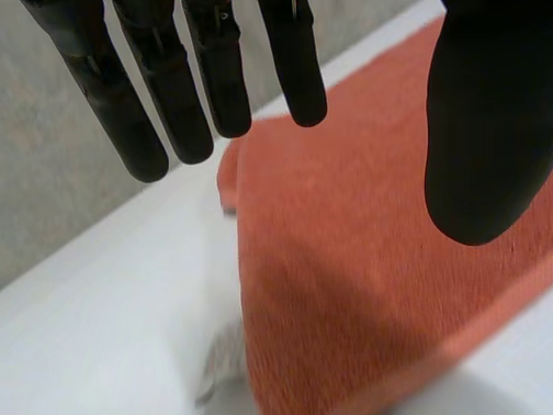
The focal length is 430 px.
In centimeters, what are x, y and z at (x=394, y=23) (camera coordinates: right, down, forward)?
(20.0, -31.2, 72.6)

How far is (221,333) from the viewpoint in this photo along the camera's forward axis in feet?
0.811

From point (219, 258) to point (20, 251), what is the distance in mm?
415

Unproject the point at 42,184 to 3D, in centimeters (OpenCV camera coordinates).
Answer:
(-32.0, -3.1, 59.2)

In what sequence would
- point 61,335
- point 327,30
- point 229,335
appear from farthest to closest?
point 327,30 → point 61,335 → point 229,335

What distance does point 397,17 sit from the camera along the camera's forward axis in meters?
0.765

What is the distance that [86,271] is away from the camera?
0.465 meters

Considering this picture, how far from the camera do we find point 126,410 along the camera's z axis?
0.763 ft

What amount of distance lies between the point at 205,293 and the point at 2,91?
17.60 inches

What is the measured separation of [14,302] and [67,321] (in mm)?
184

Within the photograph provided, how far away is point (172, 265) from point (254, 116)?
0.380m

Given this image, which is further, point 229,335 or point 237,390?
point 229,335

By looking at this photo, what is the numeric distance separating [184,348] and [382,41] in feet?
1.884

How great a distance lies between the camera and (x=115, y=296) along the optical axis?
367 millimetres

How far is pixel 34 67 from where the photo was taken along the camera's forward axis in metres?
0.561

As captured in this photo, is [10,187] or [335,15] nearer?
[10,187]

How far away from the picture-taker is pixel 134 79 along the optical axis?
2.004 feet

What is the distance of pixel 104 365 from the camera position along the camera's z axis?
0.928ft

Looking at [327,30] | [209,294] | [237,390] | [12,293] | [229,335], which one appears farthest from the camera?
[327,30]

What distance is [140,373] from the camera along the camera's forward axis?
255mm

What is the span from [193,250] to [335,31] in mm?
528

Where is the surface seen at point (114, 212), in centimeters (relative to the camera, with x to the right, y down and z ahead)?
(-23.6, 0.7, 63.3)

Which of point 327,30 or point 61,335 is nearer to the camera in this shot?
point 61,335
